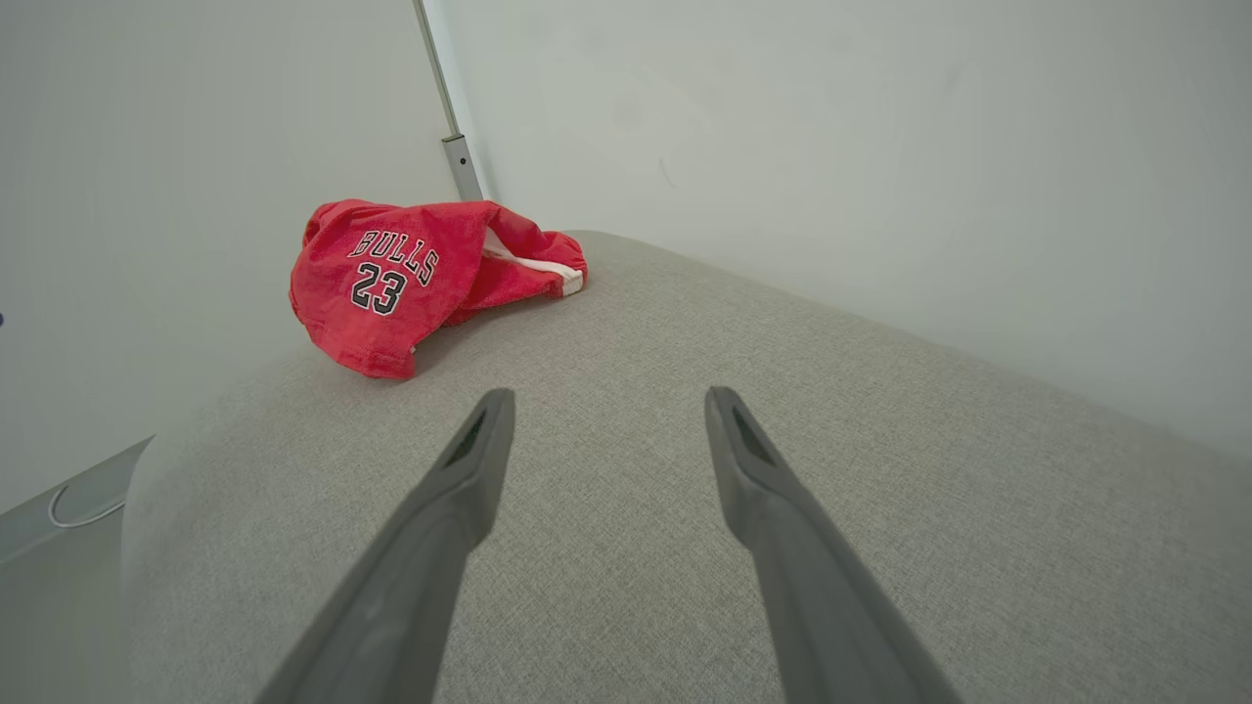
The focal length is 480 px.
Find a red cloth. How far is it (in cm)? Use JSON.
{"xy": [397, 275], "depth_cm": 32.3}
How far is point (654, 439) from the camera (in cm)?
25.6
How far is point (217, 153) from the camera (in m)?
0.698
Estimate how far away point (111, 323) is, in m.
0.681
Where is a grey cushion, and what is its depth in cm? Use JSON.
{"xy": [1045, 524], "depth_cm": 19.8}
